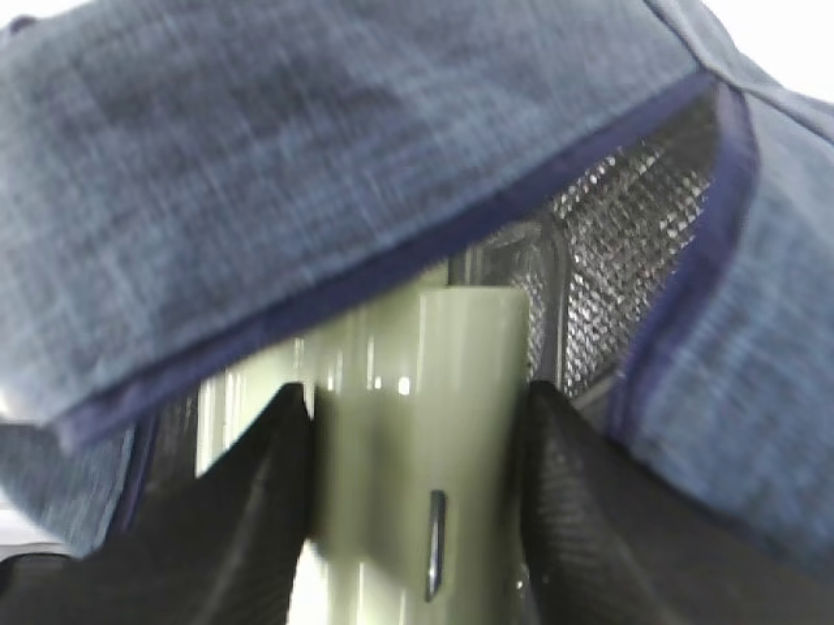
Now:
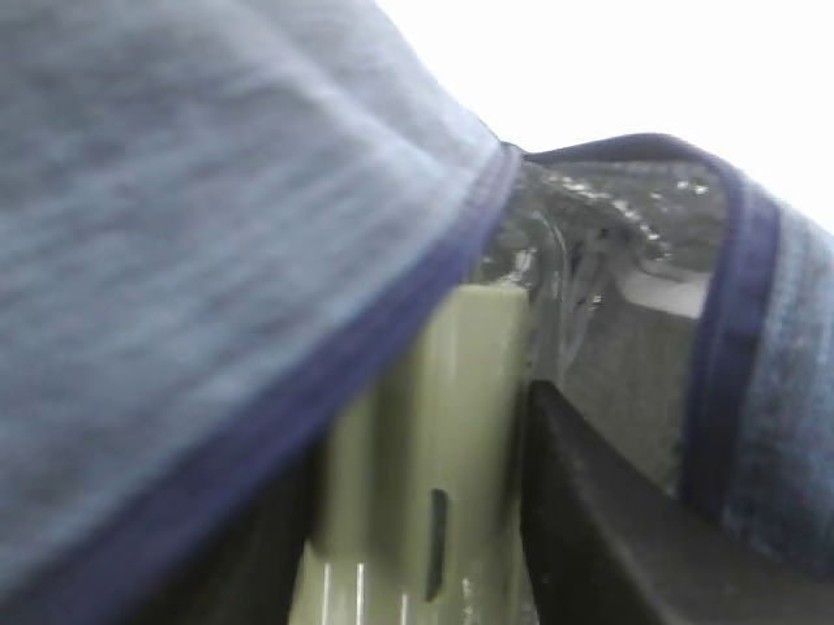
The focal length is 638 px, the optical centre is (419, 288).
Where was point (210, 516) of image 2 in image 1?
on the gripper
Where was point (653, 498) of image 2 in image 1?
on the gripper
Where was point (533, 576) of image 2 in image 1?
on the gripper
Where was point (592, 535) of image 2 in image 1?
on the gripper
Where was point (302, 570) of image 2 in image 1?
moved
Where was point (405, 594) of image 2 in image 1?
moved
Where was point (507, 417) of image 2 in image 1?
on the gripper
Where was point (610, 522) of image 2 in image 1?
on the gripper
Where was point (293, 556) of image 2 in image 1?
on the gripper
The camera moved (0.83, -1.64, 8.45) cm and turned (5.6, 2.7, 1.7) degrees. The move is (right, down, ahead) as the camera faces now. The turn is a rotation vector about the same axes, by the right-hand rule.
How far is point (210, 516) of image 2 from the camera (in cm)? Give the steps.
Same point in image 1: it moves with the camera, so can't triangulate
Depth by eye ~ 7.6 cm
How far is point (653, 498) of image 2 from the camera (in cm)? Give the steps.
Same point in image 1: it moves with the camera, so can't triangulate
Depth by eye ~ 8.0 cm
